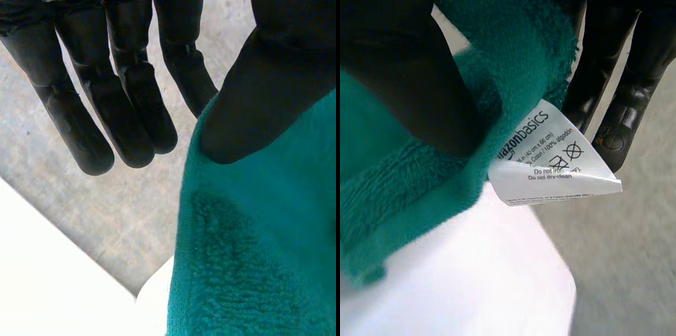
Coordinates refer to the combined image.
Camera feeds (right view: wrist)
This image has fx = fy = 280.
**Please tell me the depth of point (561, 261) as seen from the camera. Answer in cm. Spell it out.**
Seventy-five centimetres.

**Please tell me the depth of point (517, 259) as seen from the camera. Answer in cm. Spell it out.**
Sixty centimetres.

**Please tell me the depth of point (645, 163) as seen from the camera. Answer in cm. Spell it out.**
Sixty-three centimetres.

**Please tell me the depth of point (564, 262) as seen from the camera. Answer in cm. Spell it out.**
Seventy-seven centimetres.

